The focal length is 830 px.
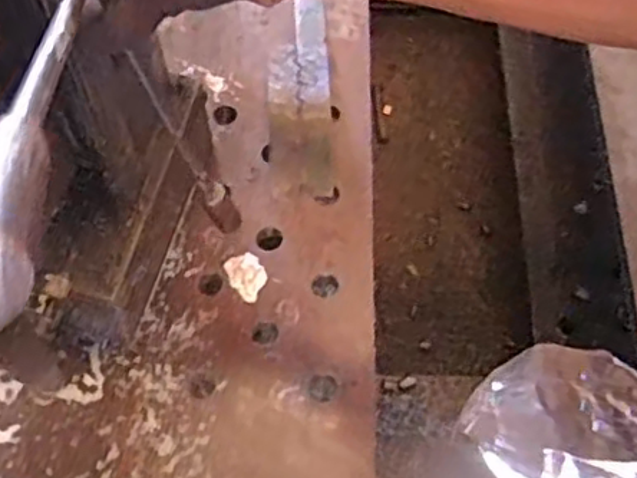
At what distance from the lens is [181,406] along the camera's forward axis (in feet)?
2.360

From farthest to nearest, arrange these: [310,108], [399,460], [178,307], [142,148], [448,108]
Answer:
[448,108], [399,460], [310,108], [178,307], [142,148]

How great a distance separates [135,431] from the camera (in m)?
0.712

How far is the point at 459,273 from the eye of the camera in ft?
5.482

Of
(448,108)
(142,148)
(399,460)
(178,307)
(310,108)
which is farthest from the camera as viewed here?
(448,108)

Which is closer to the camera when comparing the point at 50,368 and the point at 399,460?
the point at 50,368

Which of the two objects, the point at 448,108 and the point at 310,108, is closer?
the point at 310,108

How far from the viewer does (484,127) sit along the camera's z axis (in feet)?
5.739

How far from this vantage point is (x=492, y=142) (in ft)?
5.726

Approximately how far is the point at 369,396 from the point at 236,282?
0.163 metres

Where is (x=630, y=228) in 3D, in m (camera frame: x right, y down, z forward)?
(0.307, -0.010, 0.838)

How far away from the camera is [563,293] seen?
1133 mm

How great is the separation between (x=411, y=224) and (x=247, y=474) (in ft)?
3.482

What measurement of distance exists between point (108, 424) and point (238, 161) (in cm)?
29.2

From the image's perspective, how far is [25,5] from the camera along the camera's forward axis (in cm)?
44.1

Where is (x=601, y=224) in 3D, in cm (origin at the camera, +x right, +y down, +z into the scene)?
(38.1, -1.9, 114.5)

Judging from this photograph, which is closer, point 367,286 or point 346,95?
point 367,286

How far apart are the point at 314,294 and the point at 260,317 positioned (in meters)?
0.055

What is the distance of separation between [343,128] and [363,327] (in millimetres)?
224

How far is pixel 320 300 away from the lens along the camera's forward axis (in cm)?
76.6

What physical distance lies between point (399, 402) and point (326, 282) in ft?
1.256

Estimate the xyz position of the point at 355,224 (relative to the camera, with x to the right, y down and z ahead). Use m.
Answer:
(0.035, -0.014, 0.809)

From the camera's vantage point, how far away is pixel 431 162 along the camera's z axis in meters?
1.741
